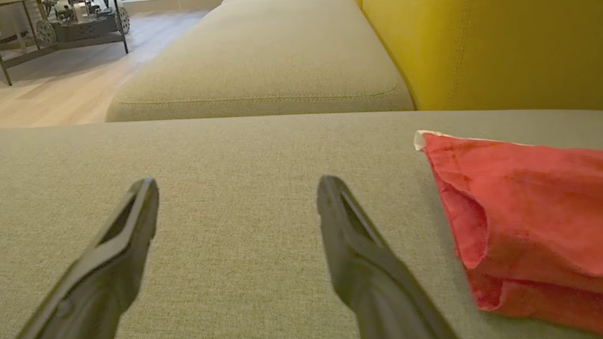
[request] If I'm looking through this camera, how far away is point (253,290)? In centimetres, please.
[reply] Roughly 26 cm.
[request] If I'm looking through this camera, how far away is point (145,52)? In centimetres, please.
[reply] Roughly 238 cm.
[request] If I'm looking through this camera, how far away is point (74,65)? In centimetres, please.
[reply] Roughly 222 cm.
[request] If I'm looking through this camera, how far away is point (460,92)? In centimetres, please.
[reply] Roughly 64 cm.
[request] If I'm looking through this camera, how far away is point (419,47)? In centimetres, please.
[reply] Roughly 70 cm.
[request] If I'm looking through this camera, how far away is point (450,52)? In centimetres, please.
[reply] Roughly 63 cm.
